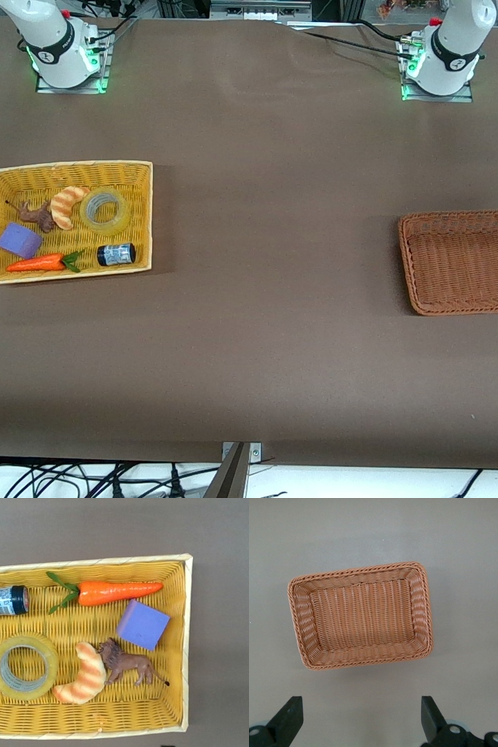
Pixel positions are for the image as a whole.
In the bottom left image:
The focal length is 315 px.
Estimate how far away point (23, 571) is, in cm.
48.2
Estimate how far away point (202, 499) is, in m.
0.513
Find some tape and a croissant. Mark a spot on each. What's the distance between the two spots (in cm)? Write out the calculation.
Tape: at (23, 668), depth ~ 57.6 cm
Croissant: at (82, 675), depth ~ 54.6 cm
Difference in the image plane ~ 10.8 cm
Depth difference = 57.6 - 54.6 = 3.0 cm
Straight-line distance = sqrt(difference in the image plane**2 + depth difference**2) = sqrt(10.8**2 + 3.0**2) = 11.2 cm
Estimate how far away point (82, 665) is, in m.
0.545
